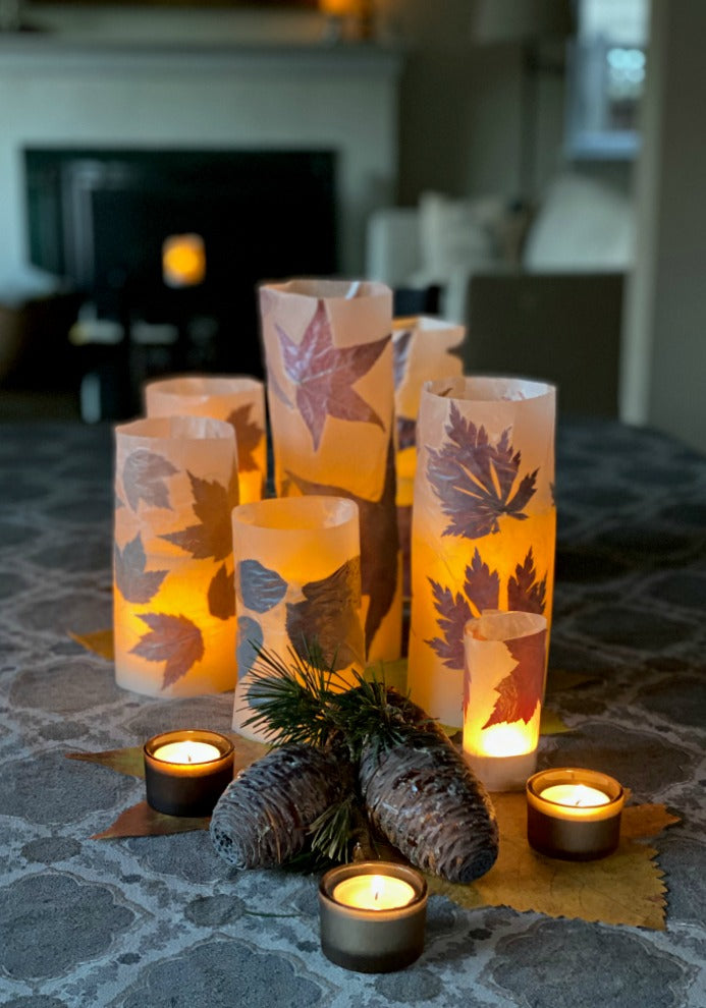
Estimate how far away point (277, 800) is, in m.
0.612
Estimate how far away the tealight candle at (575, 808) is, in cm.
63.9
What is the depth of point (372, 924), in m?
0.540
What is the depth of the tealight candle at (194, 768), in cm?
68.3
